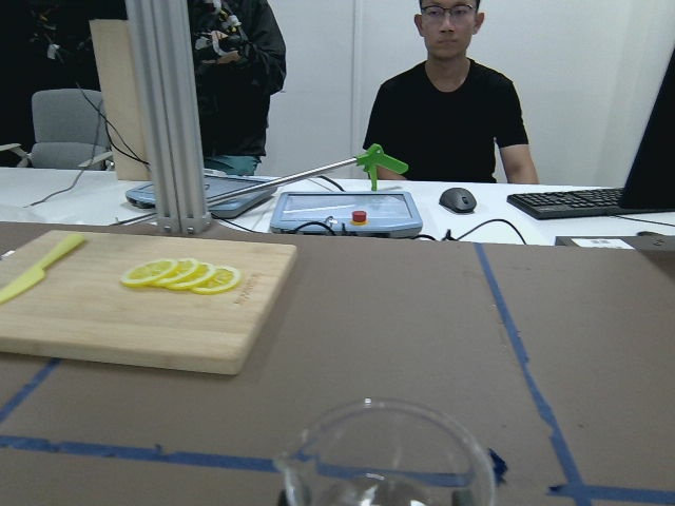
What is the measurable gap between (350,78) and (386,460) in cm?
232.5

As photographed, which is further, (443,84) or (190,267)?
(443,84)

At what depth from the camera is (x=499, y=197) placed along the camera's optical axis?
1202 millimetres

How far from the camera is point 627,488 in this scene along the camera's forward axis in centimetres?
30.0

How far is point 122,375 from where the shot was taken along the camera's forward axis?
1.300ft

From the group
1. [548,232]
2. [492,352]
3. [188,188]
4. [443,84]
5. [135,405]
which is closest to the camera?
[135,405]

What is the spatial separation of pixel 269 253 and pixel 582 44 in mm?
2310

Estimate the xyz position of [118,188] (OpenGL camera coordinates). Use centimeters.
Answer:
(-56.6, 16.3, -125.4)

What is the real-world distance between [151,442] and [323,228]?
62.8cm

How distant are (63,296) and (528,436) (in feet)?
1.426

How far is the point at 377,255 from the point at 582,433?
328 mm

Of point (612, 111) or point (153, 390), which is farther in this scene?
point (612, 111)

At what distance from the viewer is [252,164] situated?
1.698m

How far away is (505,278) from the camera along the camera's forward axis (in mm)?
564

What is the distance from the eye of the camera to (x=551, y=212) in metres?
1.060

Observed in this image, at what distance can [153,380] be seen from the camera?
391 millimetres

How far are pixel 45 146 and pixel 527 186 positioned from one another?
2.218 metres

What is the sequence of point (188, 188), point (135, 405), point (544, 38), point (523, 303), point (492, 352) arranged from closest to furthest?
point (135, 405)
point (492, 352)
point (523, 303)
point (188, 188)
point (544, 38)

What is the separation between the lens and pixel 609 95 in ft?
7.726

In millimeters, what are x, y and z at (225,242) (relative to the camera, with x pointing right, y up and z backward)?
(-141, 10, -606)

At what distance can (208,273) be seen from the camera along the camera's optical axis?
1.668 ft

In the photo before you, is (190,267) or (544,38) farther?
(544,38)

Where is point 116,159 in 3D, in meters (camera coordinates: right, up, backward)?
(-0.594, 0.245, -1.304)
